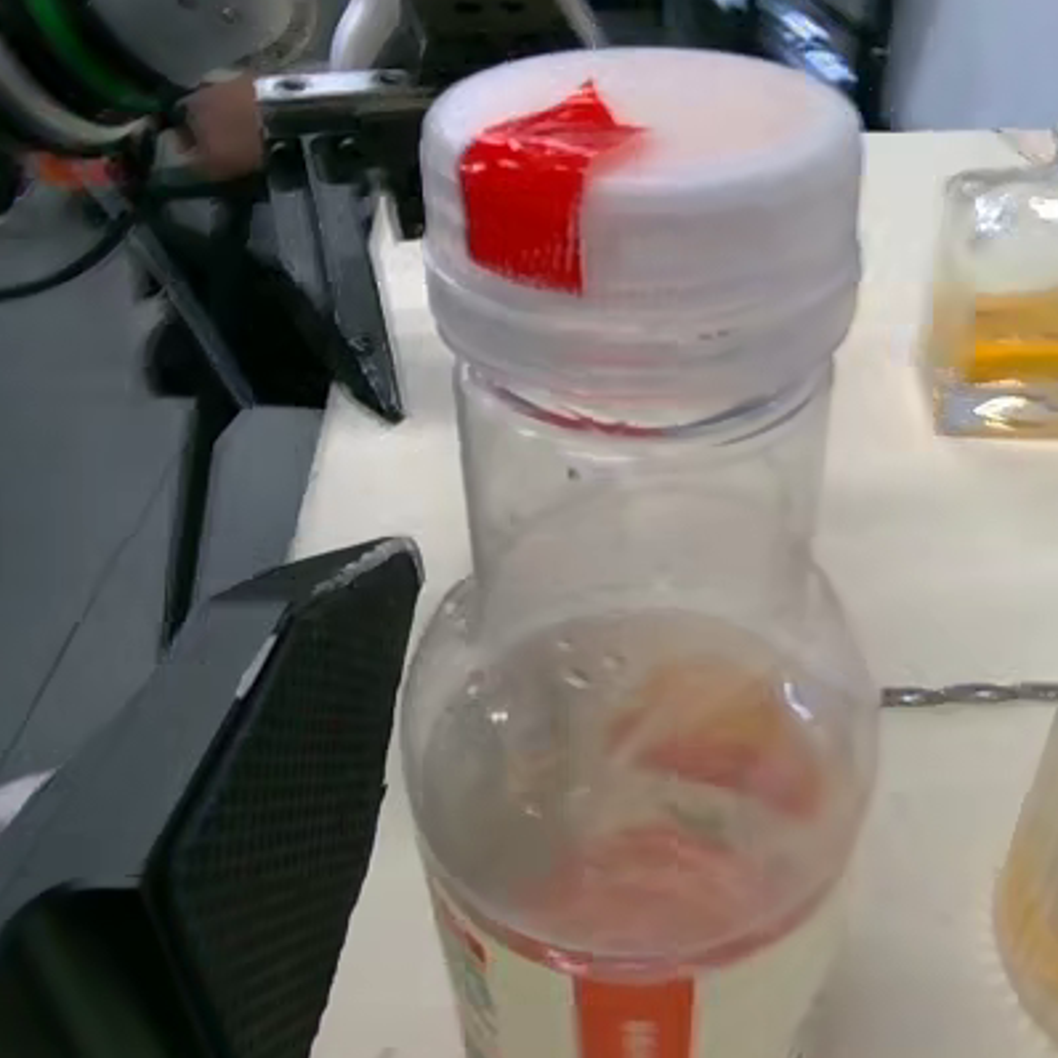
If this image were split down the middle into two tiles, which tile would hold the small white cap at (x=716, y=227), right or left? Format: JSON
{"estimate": "right"}

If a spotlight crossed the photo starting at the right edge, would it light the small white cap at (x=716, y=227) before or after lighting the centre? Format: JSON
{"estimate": "before"}

